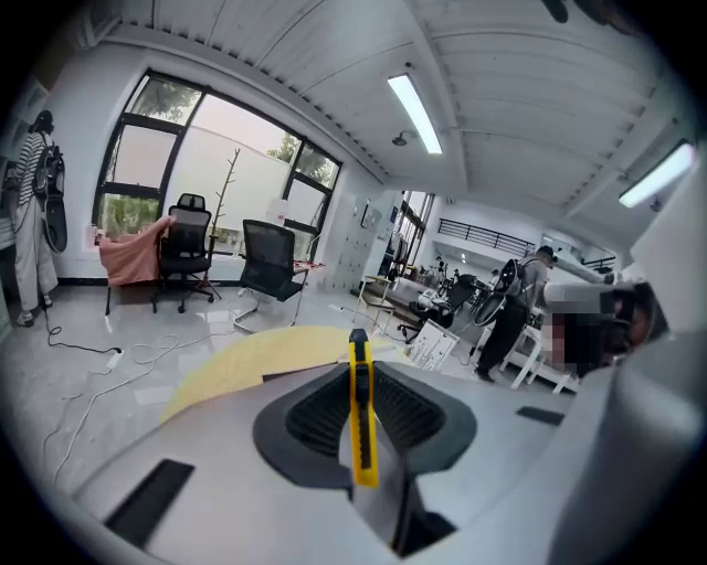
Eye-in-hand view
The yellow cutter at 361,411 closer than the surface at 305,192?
Yes
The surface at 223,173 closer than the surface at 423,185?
Yes
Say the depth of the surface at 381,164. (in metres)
3.23 m
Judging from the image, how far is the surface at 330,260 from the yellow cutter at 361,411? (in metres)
3.06 m
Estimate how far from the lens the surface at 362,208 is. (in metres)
2.96 m
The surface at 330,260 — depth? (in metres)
3.07 m
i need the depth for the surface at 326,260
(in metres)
3.14 m
